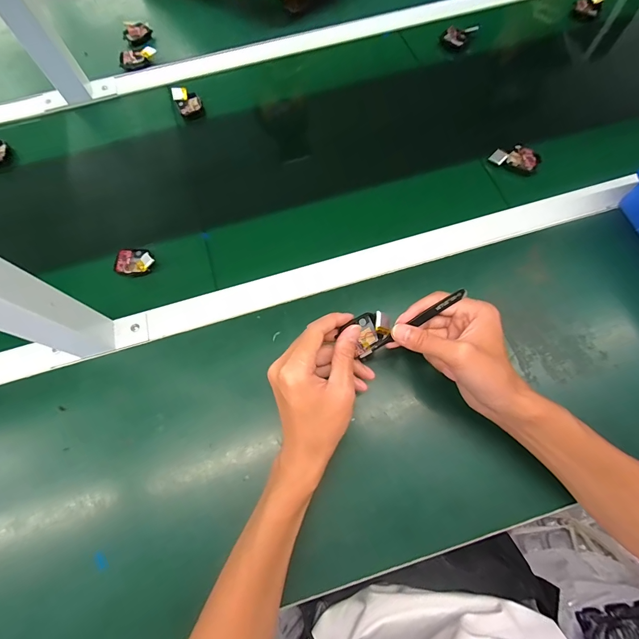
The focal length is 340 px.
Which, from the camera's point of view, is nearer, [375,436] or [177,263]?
[375,436]

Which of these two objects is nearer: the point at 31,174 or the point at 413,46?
the point at 31,174

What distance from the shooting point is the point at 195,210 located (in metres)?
0.54

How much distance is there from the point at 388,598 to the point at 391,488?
178mm

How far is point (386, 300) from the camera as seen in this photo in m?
0.43

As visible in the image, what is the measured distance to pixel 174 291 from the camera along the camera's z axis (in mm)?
440

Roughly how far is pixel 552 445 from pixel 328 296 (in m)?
0.27

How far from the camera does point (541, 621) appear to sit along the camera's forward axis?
0.38 metres

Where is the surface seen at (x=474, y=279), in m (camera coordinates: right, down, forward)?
(0.189, -0.049, 0.418)

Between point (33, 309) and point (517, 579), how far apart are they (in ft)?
1.95

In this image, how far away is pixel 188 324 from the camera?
1.386ft

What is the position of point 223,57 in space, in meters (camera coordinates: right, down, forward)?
(-0.169, -0.458, 0.594)

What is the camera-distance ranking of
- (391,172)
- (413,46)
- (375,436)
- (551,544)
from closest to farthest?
(375,436)
(413,46)
(551,544)
(391,172)

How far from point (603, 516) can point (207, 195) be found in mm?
626

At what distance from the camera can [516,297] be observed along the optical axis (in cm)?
41.7

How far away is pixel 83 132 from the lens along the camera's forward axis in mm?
551

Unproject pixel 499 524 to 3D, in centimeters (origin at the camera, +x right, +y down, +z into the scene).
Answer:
(17.8, 20.4, 34.1)

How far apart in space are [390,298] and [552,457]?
0.759ft

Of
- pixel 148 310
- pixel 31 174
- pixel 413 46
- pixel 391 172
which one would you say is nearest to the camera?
pixel 148 310

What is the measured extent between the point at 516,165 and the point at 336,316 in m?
0.37

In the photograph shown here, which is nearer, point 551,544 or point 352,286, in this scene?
point 352,286

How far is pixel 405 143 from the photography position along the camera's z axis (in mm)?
1169

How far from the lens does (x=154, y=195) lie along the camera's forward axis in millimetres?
531
